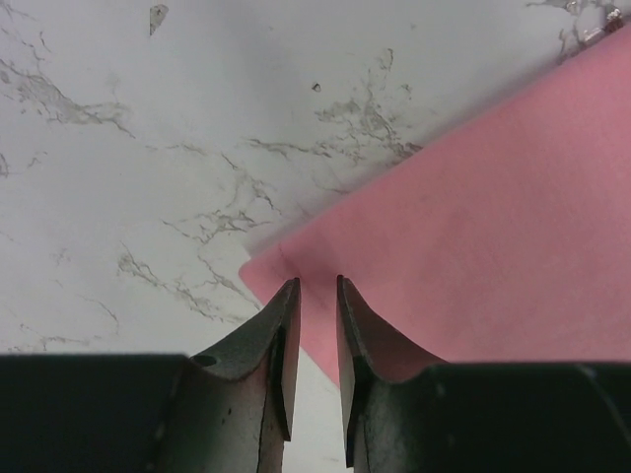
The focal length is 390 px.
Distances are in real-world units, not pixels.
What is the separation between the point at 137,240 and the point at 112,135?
0.162 ft

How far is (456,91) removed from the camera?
0.413ft

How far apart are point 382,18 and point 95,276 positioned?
0.180 metres

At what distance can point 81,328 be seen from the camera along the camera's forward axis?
219 mm

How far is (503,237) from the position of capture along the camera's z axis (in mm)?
144

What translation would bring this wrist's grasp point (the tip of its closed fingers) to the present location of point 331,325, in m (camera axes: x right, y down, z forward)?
(0.007, 0.022, 0.032)

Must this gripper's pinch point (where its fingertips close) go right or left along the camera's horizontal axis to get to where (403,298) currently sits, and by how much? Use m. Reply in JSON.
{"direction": "right", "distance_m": 0.037}

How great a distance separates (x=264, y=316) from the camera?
0.341 feet

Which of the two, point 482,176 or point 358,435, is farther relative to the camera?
point 482,176

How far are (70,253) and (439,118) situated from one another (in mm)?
186

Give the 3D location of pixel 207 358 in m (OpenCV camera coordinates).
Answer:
(-0.022, 0.023, 0.075)

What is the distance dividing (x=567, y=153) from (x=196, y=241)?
14.9cm

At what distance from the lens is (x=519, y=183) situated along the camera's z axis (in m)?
0.135

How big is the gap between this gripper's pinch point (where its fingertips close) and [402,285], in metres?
0.038

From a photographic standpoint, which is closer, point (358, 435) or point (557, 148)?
point (358, 435)

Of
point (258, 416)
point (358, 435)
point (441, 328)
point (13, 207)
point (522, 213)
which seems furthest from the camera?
point (13, 207)

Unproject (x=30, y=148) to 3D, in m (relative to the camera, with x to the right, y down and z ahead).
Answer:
(-0.131, -0.041, 0.172)

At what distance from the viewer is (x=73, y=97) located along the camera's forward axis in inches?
6.16

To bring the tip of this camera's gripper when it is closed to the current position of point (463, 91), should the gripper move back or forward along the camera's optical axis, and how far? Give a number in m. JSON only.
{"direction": "back", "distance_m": 0.024}

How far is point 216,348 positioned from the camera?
83mm

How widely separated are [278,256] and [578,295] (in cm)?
12.1

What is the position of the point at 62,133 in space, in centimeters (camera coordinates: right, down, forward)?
(-11.2, -4.5, 16.5)

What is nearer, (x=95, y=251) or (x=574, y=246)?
(x=574, y=246)

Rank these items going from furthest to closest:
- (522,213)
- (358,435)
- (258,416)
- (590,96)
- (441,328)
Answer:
(441,328) → (522,213) → (590,96) → (358,435) → (258,416)

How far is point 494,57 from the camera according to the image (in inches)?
4.70

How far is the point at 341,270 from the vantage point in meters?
0.166
